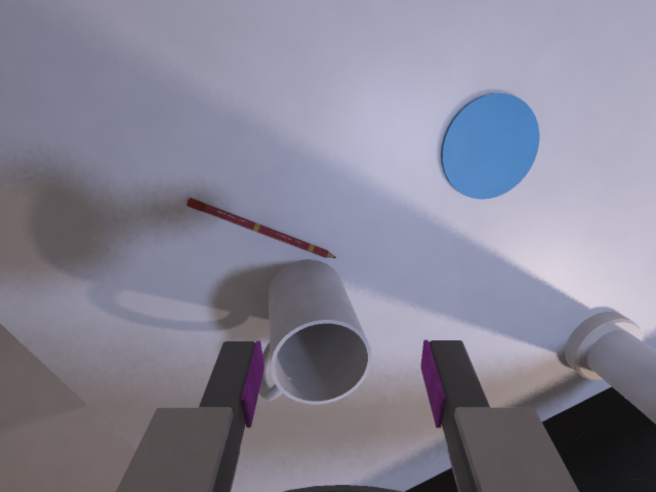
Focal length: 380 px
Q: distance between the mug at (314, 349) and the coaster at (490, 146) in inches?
10.1 inches
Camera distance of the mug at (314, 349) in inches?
14.4 inches
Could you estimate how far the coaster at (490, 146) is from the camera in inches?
14.3 inches
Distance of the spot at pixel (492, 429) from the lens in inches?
4.4 inches
